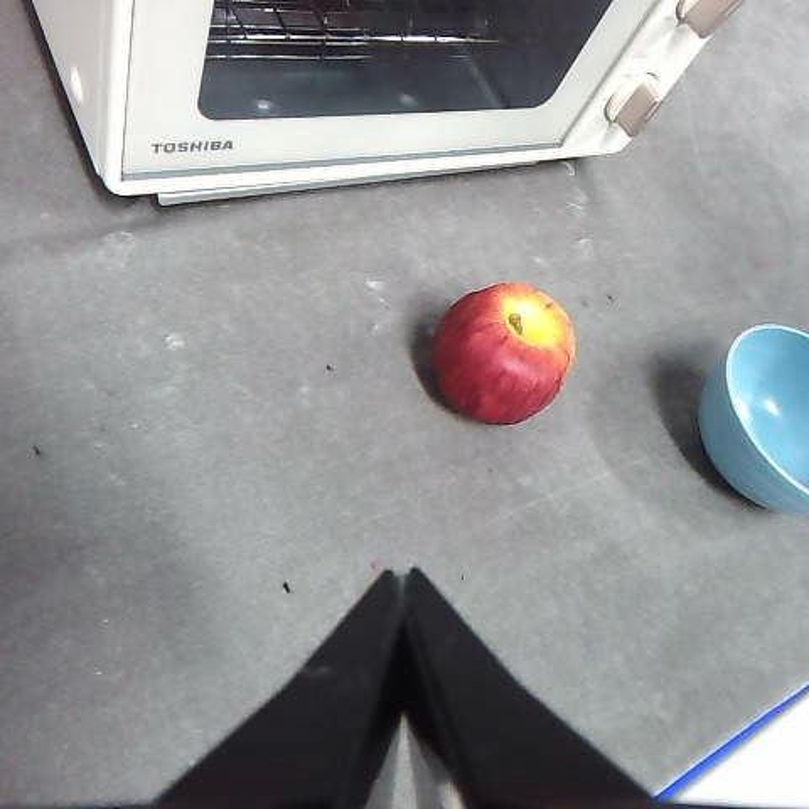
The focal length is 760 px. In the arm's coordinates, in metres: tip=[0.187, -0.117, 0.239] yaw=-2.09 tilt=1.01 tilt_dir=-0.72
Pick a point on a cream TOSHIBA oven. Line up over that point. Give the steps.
Cream TOSHIBA oven: at (206, 100)
Spot straight below the gripper: (230, 805)
Offset right in the picture ~ -0.060 m
Offset up in the picture ~ 0.278 m
Picture right, in the arm's axes = (cos(yaw), sin(yaw)) = (cos(-2.09), sin(-2.09)) = (-0.496, -0.868)
Picture up, in the arm's axes = (-sin(yaw), cos(yaw)) = (0.868, -0.496)
Move = offset right * picture right + offset up * picture up = -0.060 * (-0.496, -0.868) + 0.278 * (0.868, -0.496) = (0.271, -0.086) m
Goal = tip + move = (0.187, -0.117) + (0.271, -0.086) = (0.458, -0.203) m
Distance to move = sqrt(0.271**2 + (-0.086)**2) = 0.284 m
Lined up before the move (within 0.02 m)? 0.284 >= 0.02, so no
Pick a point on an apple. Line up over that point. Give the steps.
Apple: at (504, 337)
Spot straight below the gripper: (230, 805)
Offset right in the picture ~ 0.101 m
Offset up in the picture ~ 0.205 m
Picture right, in the arm's axes = (cos(yaw), sin(yaw)) = (cos(-2.09), sin(-2.09)) = (-0.496, -0.868)
Picture up, in the arm's axes = (-sin(yaw), cos(yaw)) = (0.868, -0.496)
Move = offset right * picture right + offset up * picture up = 0.101 * (-0.496, -0.868) + 0.205 * (0.868, -0.496) = (0.128, -0.189) m
Goal = tip + move = (0.187, -0.117) + (0.128, -0.189) = (0.315, -0.306) m
Distance to move = sqrt(0.128**2 + (-0.189)**2) = 0.228 m
Lined up before the move (within 0.02 m)? 0.228 >= 0.02, so no
